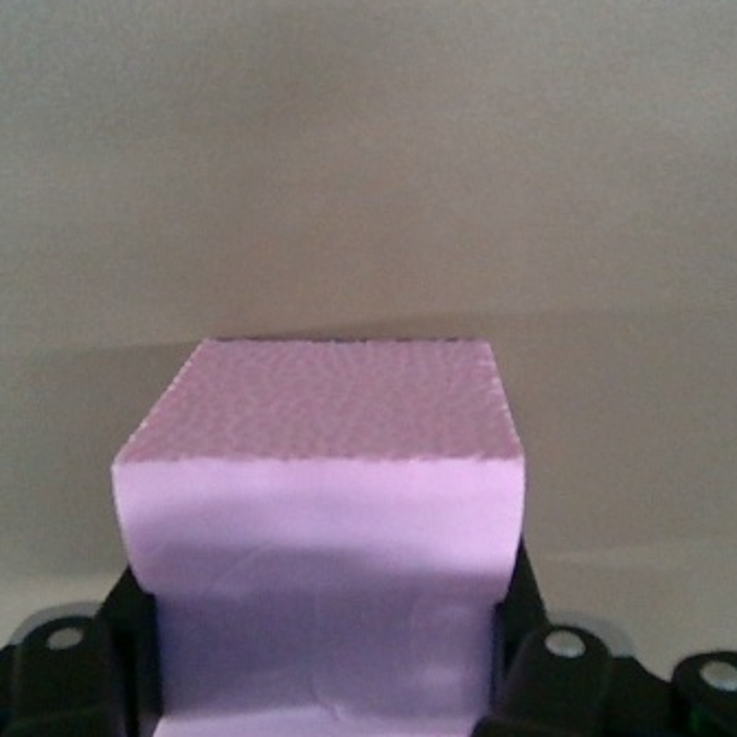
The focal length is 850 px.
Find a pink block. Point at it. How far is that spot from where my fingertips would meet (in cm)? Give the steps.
Where the fingertips would meet: pixel (337, 589), depth: about 16.4 cm
Pink block: pixel (323, 494), depth: about 11.8 cm
Forward = object depth - fingertip depth = 11.8 - 16.4 = -4.6 cm
Right of the fingertips: about 0.1 cm
Down from the fingertips: about -3.1 cm
Straight-line distance = sqrt(forward^2 + right^2 + down^2) = sqrt((-4.6)^2 + 0.1^2 + (-3.1)^2) = 5.5 cm
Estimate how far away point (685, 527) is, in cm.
19.5
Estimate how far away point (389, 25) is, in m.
0.141
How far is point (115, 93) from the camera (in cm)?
14.6
